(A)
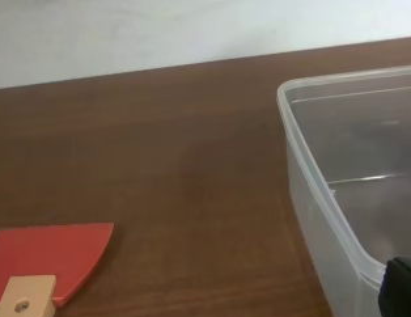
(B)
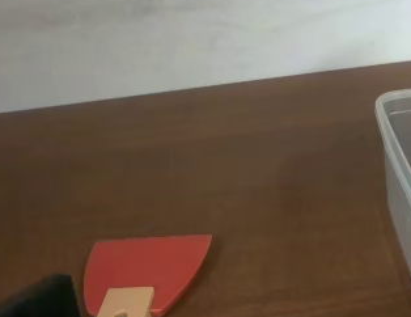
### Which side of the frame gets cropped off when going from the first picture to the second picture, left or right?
right

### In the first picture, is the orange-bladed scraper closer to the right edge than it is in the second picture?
no

